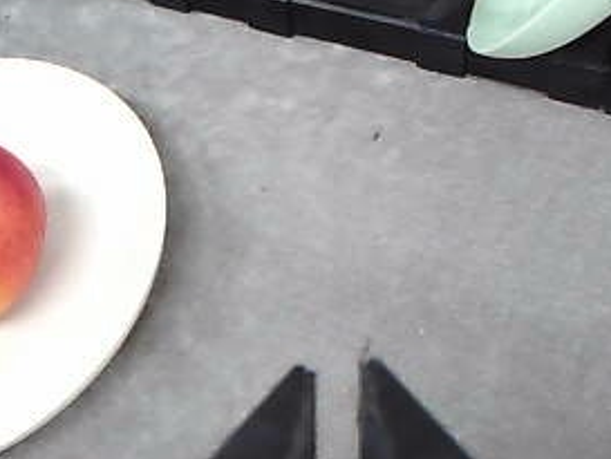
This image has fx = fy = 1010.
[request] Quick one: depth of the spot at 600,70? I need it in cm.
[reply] I'd say 41.5 cm.
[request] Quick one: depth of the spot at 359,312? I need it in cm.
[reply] I'd say 40.4 cm.
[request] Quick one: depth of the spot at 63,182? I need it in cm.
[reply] I'd say 45.7 cm.
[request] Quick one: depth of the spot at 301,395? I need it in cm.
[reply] I'd say 11.7 cm.
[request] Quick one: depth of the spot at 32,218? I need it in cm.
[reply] I'd say 40.9 cm.
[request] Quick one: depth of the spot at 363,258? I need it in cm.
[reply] I'd say 41.6 cm.
